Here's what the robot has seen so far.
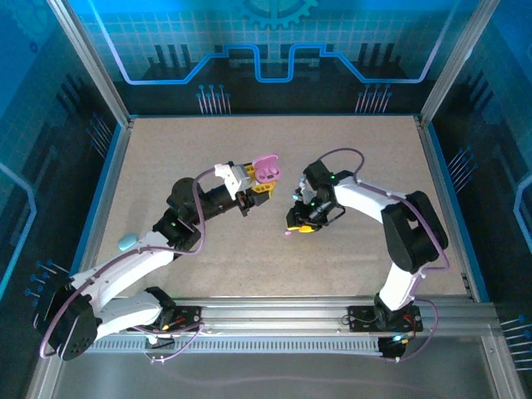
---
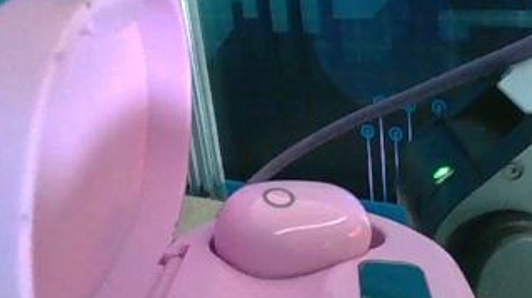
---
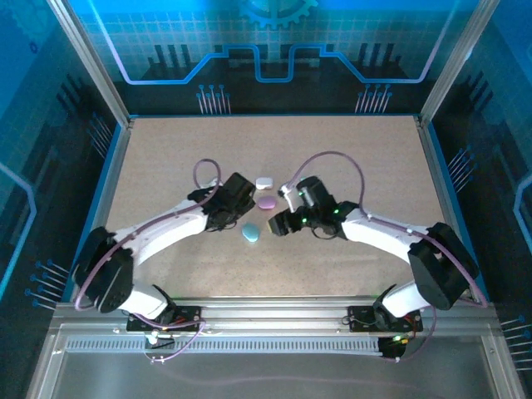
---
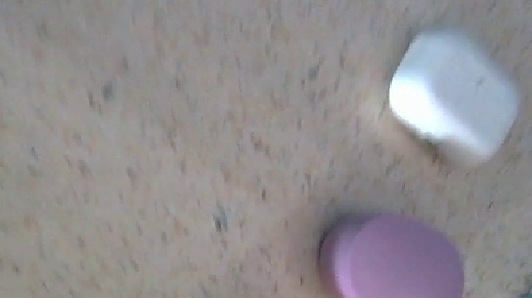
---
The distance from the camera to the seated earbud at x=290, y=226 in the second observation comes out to eight centimetres.
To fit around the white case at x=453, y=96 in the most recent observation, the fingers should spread six centimetres.
